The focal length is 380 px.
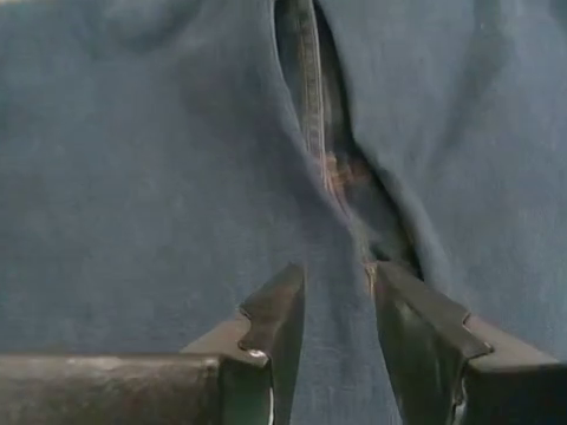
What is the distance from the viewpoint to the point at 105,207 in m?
0.228

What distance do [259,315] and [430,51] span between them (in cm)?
24.8

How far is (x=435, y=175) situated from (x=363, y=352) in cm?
10.8

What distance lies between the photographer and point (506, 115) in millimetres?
237

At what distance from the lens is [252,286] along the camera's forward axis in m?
0.202

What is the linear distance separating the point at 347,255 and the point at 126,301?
0.392 ft

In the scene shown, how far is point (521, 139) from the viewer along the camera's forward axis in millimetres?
228

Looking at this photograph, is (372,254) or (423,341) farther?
(372,254)

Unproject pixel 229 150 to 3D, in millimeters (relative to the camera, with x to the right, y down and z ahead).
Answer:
(-33, -38, 239)

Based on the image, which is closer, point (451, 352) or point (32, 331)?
point (451, 352)

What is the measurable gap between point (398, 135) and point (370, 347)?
4.89 inches

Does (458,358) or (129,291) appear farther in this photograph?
(129,291)

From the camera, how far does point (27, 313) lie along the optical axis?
20.8 centimetres

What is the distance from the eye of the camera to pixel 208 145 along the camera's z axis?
0.793ft

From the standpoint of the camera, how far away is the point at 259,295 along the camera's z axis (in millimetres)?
84

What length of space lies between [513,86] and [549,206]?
0.089 metres

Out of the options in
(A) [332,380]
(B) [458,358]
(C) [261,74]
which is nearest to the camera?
(B) [458,358]

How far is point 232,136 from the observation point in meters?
0.242

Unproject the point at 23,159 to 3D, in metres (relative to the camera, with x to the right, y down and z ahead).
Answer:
(-0.166, -0.034, 0.247)

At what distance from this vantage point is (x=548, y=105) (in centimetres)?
23.9

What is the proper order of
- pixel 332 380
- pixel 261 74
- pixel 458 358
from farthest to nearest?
1. pixel 261 74
2. pixel 332 380
3. pixel 458 358

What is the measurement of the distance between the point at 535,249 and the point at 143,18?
291 millimetres

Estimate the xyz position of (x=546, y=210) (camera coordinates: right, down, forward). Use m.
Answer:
(0.146, -0.001, 0.206)
